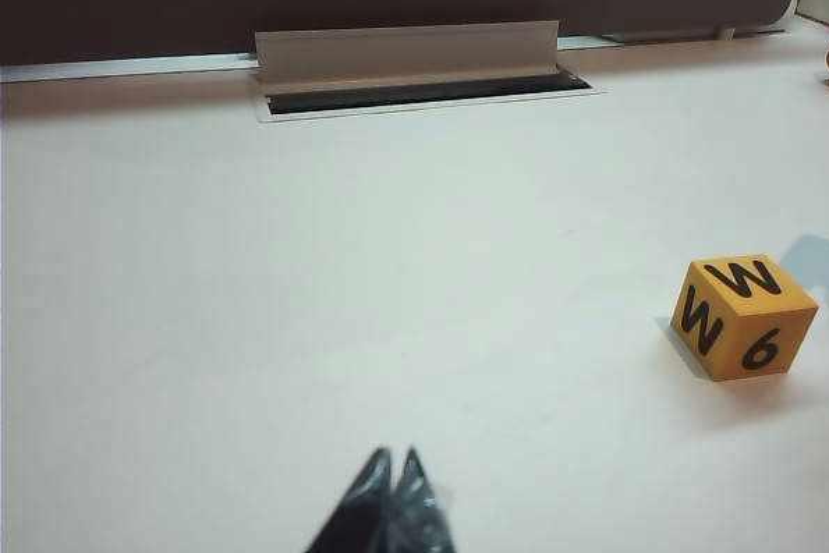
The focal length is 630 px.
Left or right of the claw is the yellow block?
Right.
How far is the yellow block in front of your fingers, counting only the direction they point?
About 8.0 inches.
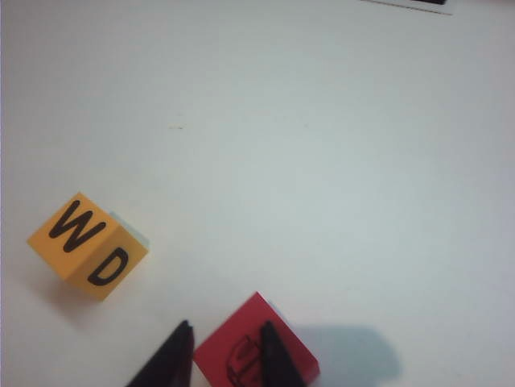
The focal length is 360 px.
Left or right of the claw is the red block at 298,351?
Right.
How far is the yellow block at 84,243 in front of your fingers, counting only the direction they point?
About 5.3 inches.
